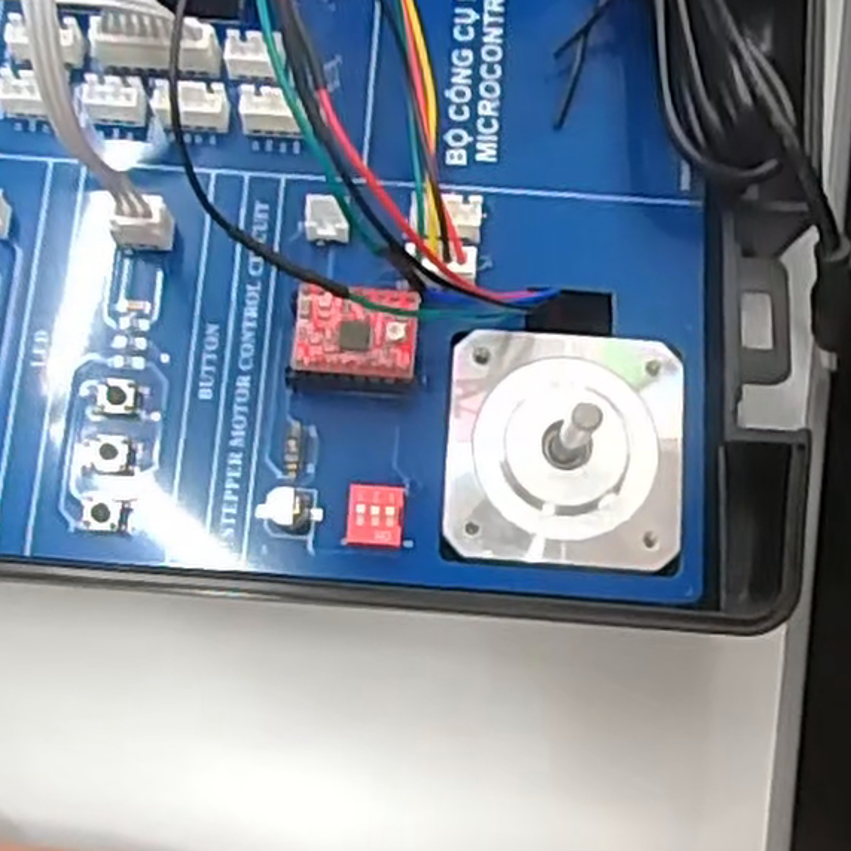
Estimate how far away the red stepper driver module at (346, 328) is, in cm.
18.1
